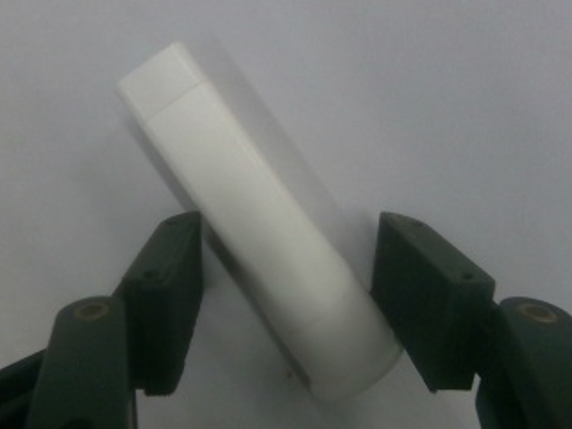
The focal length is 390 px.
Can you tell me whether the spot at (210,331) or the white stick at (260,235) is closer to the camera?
Closer: the white stick at (260,235)
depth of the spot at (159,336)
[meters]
Around 0.064 m.
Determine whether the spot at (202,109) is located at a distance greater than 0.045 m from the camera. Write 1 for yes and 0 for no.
1
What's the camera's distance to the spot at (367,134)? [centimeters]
11.4 cm or so.
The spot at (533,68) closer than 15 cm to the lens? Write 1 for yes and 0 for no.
1
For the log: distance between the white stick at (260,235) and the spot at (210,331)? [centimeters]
Estimated: 3.9 cm.
